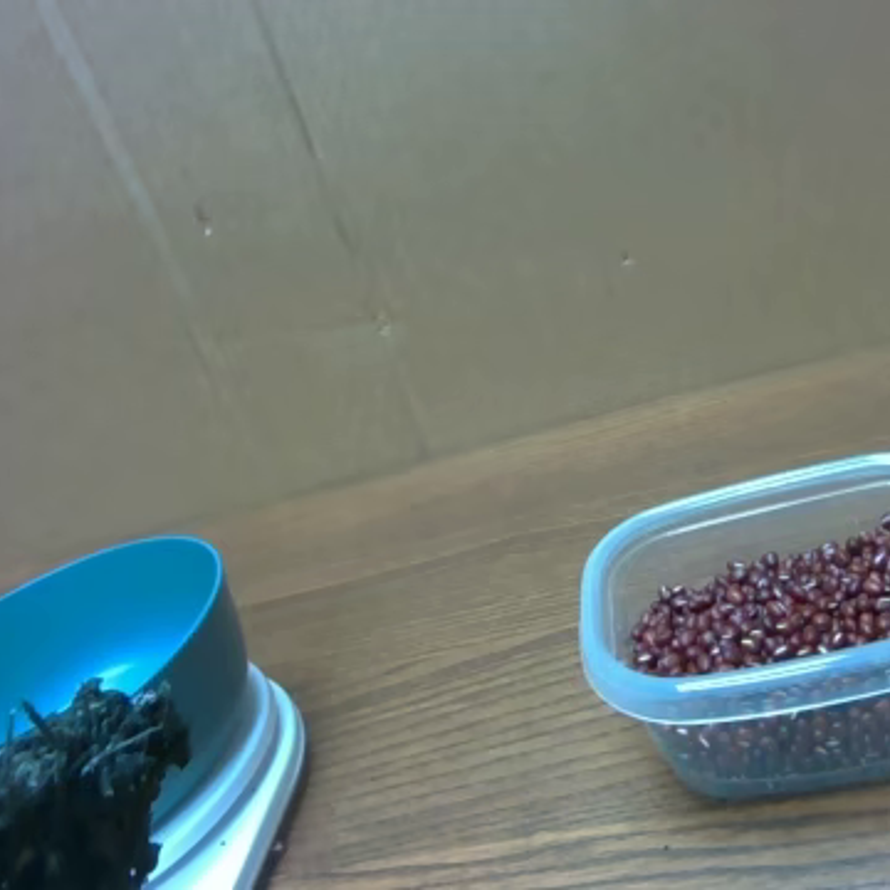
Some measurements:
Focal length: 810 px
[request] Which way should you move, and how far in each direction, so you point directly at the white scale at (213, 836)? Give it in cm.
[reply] 13.9 cm left; 20.4 cm down.
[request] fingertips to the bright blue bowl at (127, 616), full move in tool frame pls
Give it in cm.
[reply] 22.4 cm left; 18.0 cm down; 26.0 cm forward.
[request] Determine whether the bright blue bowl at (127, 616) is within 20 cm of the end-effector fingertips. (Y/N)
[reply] N.
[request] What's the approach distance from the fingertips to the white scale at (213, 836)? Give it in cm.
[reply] 15.0 cm.
